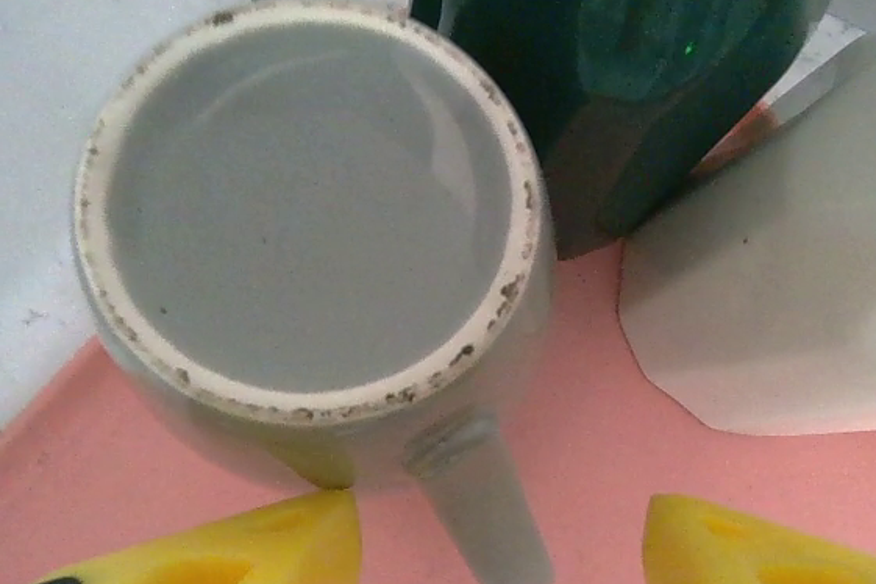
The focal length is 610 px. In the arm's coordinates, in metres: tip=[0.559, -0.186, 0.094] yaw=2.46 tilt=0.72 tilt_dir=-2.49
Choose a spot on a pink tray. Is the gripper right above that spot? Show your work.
Pink tray: pixel (96, 480)
Where the gripper would land: (449, 488)
Offset right in the picture ≈ -0.089 m
Offset up in the picture ≈ 0.001 m
Picture right, in the arm's axes = (cos(yaw), sin(yaw)) = (cos(2.46), sin(2.46)) = (-0.777, 0.630)
Picture up, in the arm's axes = (-sin(yaw), cos(yaw)) = (-0.630, -0.777)
Move = offset right × picture right + offset up × picture up = -0.089 × (-0.777, 0.630) + 0.001 × (-0.630, -0.777) = (0.069, -0.057) m
Target = tip + move = (0.559, -0.186) + (0.069, -0.057) = (0.628, -0.243) m
Distance to move = √(0.069² + (-0.057)²) = 0.089 m
Lined up (within 0.02 m)? 0.089 ≥ 0.02, so no
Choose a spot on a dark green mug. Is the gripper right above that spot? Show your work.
Dark green mug: pixel (630, 63)
Where the gripper would land: (449, 488)
Offset right in the picture ≈ 0.017 m
Offset up in the picture ≈ 0.072 m
Picture right, in the arm's axes = (cos(yaw), sin(yaw)) = (cos(2.46), sin(2.46)) = (-0.777, 0.630)
Picture up, in the arm's axes = (-sin(yaw), cos(yaw)) = (-0.630, -0.777)
Move = offset right × picture right + offset up × picture up = 0.017 × (-0.777, 0.630) + 0.072 × (-0.630, -0.777) = (-0.059, -0.045) m
Target = tip + move = (0.559, -0.186) + (-0.059, -0.045) = (0.500, -0.231) m
Distance to move = √((-0.059)² + (-0.045)²) = 0.074 m
Lined up (within 0.02 m)? 0.074 ≥ 0.02, so no
